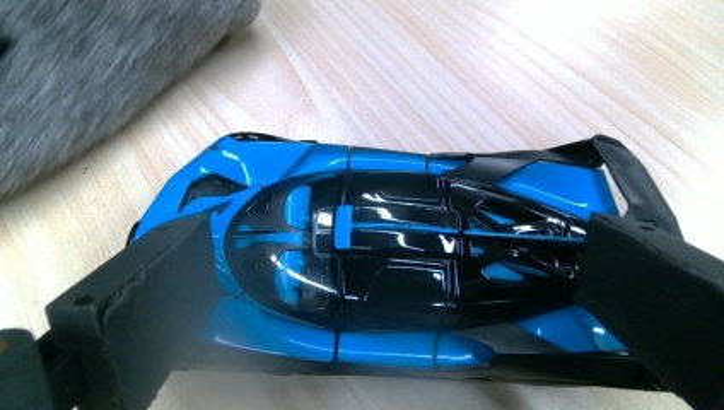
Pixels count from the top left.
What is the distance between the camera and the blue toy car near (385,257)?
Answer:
8.9 centimetres.
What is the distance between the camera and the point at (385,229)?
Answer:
9.1 centimetres.
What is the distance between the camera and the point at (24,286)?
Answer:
11.5 centimetres.
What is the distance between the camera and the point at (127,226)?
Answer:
12.5 centimetres.
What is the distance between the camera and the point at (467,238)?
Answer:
9.0 centimetres.
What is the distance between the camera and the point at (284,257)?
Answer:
9.5 centimetres.
